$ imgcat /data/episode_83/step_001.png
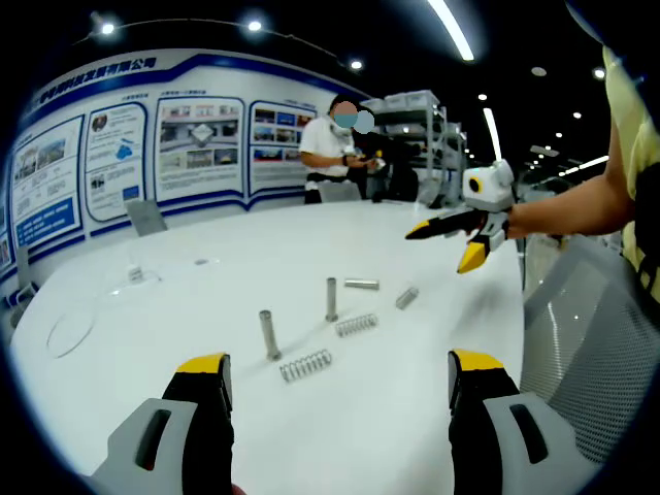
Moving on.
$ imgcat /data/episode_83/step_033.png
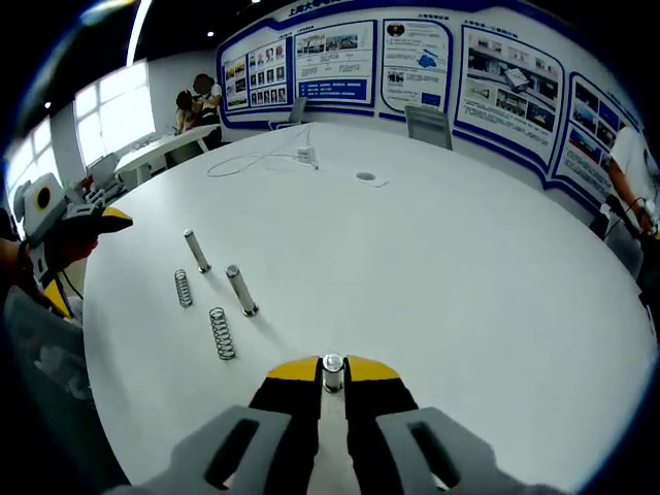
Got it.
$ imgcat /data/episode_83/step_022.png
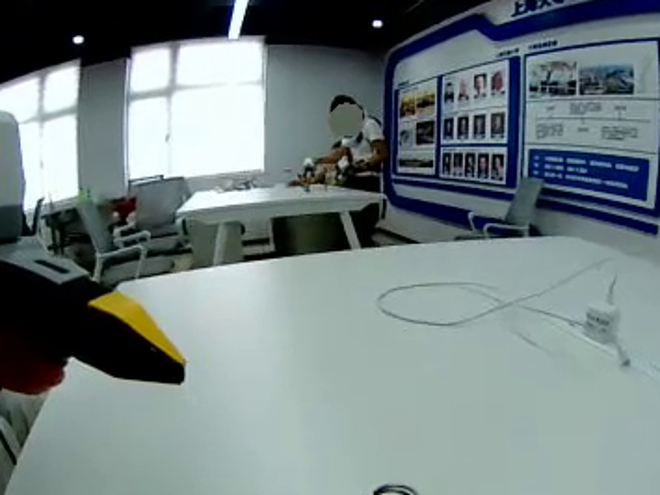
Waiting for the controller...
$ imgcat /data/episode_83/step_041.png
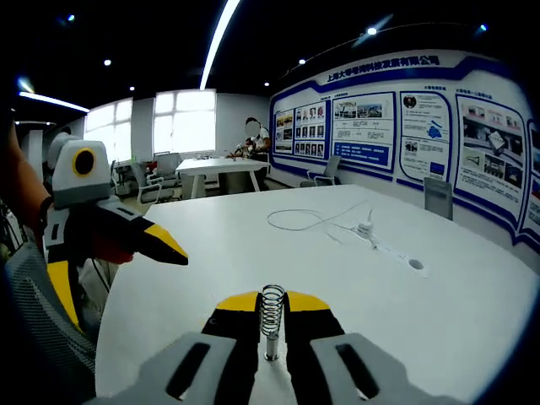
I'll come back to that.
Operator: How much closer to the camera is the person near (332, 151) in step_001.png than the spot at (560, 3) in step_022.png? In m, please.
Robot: 0.62 m
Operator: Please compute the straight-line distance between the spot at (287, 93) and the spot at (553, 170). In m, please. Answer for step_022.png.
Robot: around 3.18 m
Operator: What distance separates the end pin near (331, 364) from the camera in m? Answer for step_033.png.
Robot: around 0.12 m
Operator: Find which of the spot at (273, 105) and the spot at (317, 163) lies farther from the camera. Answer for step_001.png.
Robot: the spot at (273, 105)
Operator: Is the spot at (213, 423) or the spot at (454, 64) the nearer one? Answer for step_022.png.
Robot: the spot at (213, 423)
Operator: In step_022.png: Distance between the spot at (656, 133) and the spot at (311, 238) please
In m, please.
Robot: around 2.40 m
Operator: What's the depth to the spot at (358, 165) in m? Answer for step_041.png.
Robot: around 2.30 m
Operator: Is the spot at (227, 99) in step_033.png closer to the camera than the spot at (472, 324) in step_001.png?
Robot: no
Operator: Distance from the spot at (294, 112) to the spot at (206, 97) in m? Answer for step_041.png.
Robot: around 2.30 m
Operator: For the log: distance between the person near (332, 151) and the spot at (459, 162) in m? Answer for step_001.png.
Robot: around 2.66 m
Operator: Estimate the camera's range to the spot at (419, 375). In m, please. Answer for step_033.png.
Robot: around 0.15 m
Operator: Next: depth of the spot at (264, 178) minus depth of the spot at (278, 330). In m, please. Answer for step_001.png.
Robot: around 2.05 m
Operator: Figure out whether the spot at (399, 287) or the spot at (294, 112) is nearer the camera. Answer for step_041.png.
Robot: the spot at (399, 287)
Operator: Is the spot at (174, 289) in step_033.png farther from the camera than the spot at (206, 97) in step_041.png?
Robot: no
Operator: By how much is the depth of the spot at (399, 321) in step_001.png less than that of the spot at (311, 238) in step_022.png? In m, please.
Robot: 2.63 m
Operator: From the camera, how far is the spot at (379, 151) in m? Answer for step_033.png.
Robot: around 0.60 m
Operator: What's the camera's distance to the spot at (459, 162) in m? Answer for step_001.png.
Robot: around 2.94 m
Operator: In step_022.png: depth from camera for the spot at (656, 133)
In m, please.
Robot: around 1.54 m
